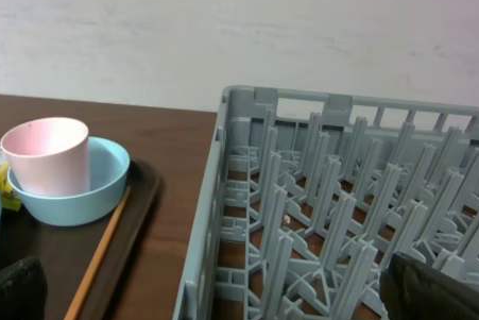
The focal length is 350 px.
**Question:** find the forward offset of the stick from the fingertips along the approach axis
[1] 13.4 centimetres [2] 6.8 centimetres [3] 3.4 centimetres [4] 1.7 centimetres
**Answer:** [1] 13.4 centimetres

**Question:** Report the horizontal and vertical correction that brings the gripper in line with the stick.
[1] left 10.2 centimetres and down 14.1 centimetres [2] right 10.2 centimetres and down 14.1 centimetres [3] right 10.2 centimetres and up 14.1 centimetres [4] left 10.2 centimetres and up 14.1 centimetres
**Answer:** [1] left 10.2 centimetres and down 14.1 centimetres

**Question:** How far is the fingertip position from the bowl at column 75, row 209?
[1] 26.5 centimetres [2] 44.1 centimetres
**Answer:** [1] 26.5 centimetres

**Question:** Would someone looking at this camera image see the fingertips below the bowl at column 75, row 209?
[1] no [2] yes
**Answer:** [2] yes

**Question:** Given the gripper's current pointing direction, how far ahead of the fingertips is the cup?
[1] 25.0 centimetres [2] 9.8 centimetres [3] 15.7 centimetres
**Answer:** [1] 25.0 centimetres

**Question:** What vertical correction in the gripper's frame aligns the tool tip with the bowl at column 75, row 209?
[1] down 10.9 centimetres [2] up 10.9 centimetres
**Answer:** [1] down 10.9 centimetres

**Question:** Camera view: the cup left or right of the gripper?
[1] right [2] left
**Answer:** [2] left

